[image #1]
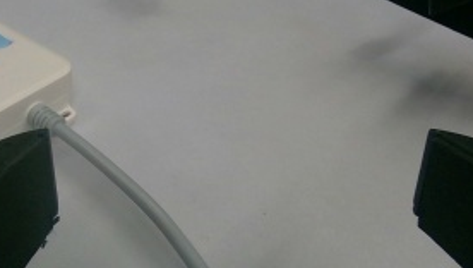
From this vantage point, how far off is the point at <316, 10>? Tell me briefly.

Estimated at 45.4cm.

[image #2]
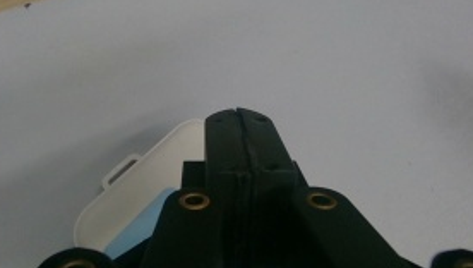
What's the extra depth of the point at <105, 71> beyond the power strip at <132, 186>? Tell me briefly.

About 4.7cm further away.

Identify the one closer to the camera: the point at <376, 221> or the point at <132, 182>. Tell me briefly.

The point at <132, 182> is closer.

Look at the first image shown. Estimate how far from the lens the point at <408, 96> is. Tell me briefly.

Around 35.8cm.

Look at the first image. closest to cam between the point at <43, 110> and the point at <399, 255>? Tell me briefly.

The point at <43, 110> is the nearer one.

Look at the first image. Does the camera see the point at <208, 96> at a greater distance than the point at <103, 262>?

Yes

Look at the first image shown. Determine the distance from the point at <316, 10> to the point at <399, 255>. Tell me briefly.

32.2cm

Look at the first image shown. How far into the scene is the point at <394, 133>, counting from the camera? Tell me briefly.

30.5cm.

